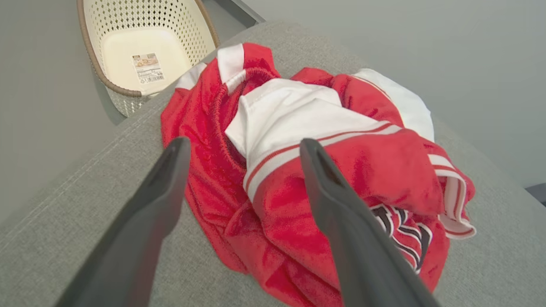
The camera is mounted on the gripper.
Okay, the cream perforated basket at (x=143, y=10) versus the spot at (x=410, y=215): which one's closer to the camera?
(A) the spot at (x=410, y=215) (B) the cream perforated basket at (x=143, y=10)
A
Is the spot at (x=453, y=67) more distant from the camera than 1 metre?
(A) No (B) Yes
A
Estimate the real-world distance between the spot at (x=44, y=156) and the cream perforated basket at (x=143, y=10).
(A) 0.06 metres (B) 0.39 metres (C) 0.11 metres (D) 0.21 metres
B
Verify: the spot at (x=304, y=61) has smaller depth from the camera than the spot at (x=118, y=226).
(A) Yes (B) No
B
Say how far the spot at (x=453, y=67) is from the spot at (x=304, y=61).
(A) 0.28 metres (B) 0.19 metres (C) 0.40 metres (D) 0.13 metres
C
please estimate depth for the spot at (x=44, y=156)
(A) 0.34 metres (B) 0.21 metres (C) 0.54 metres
C
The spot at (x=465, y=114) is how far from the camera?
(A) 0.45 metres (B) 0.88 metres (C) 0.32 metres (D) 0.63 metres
D
